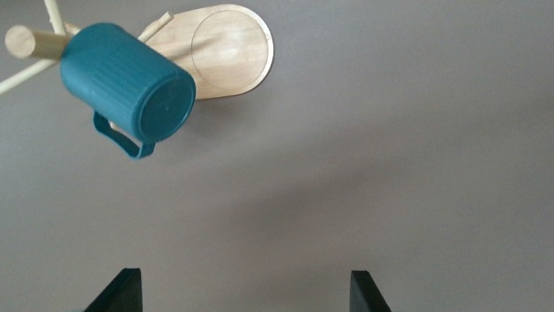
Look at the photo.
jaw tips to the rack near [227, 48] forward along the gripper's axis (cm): 39.3
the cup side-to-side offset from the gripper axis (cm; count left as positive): +10.5
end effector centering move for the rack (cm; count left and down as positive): +5.6, -17.4
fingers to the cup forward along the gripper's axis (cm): 13.5
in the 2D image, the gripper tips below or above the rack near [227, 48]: below
